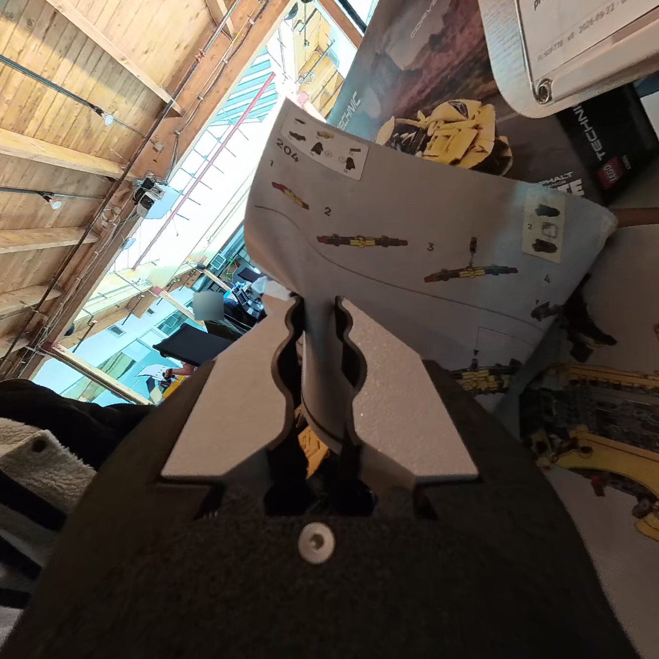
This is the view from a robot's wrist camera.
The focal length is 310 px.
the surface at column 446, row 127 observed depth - 34 centimetres
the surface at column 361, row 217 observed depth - 16 centimetres
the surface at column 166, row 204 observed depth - 464 centimetres
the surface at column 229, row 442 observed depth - 7 centimetres
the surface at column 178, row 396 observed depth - 8 centimetres
